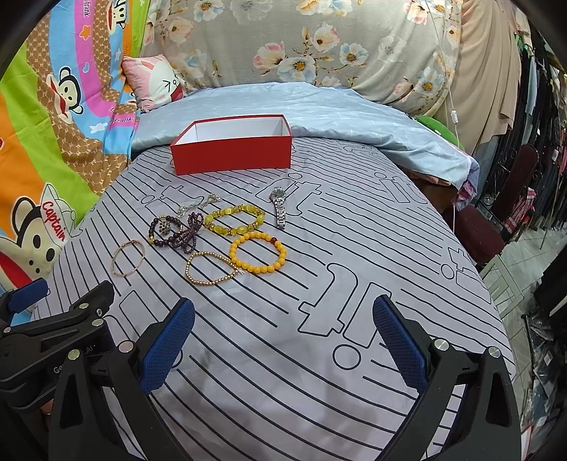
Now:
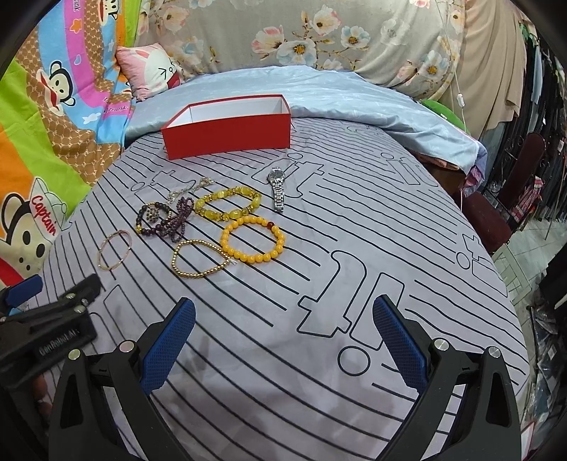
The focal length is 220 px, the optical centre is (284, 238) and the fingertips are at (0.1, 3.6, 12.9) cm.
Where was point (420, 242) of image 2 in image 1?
[407, 255]
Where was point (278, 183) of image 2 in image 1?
[280, 202]
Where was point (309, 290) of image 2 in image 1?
[308, 297]
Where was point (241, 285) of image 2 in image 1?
[249, 293]
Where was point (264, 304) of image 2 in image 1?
[269, 308]
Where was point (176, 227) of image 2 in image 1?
[188, 239]
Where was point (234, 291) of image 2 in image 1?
[243, 297]
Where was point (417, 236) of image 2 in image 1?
[405, 250]
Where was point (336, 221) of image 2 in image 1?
[331, 237]
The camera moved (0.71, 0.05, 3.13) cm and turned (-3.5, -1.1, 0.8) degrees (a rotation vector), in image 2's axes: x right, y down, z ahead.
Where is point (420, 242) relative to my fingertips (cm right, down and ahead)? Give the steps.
Match in image 1: (407, 255)
Lens distortion: too large to triangulate
Depth ~ 22.5 cm
Right of the camera ~ 16.1 cm
Down from the camera ~ 0.4 cm
From the fingertips = (right, down, depth) - fingertips = (16.1, 0.4, 22.5) - (0.1, 3.6, 12.9) = (16.0, -3.2, 9.6) cm
Would the fingertips close on that exact spot? no
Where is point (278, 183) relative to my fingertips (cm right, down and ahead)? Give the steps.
Match in image 1: (280, 202)
Lens distortion: small
Without the rotation = (280, 202) rotated by (3.5, 1.1, -0.8) degrees = (284, 188)
Parallax in x = 284 - 278 = 6 px, too small to triangulate
Depth ~ 28.9 cm
Right of the camera ~ -0.8 cm
Down from the camera ~ -7.4 cm
From the fingertips = (right, down, depth) - fingertips = (-0.8, -7.4, 28.9) - (0.1, 3.6, 12.9) = (-0.9, -11.0, 16.0) cm
Would the fingertips close on that exact spot? no
